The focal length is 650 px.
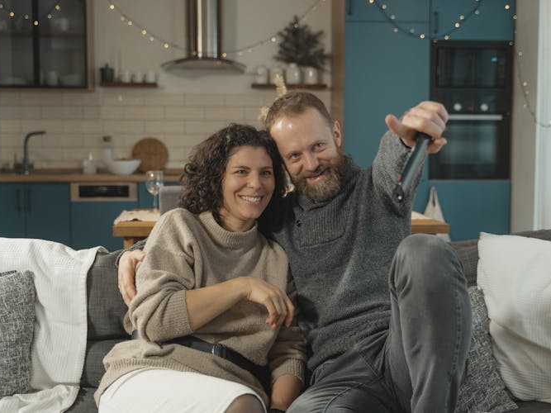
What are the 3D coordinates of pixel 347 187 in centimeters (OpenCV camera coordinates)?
(22, -6, 196)

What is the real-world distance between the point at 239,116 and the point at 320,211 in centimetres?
375

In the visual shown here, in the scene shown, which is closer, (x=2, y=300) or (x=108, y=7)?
(x=2, y=300)

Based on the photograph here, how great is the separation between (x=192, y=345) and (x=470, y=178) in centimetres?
381

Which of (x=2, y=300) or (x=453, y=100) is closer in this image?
(x=2, y=300)

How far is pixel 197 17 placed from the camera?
5.30m

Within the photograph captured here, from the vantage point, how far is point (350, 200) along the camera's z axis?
1.93 metres

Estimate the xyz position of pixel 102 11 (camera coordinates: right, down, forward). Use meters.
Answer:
(-1.44, -1.61, 5.42)

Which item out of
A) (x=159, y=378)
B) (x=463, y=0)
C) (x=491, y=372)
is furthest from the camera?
(x=463, y=0)

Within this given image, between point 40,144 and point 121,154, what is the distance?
67 centimetres

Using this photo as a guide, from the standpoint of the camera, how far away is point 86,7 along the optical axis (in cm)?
517

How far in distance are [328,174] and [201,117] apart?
3.76m

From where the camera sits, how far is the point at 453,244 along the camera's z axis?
2.23 meters

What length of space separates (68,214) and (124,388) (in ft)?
11.7

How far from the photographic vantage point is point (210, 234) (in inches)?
73.4

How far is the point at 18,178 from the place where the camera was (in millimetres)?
4880

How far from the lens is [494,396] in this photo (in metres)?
1.84

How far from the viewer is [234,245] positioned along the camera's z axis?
6.09 ft

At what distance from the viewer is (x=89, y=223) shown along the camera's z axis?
4978 mm

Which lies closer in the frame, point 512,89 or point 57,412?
point 57,412

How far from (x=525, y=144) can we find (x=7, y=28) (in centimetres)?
408

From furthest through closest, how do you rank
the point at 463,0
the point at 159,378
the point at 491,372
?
the point at 463,0, the point at 491,372, the point at 159,378

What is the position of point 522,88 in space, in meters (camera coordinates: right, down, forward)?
(1.86, -0.89, 4.88)
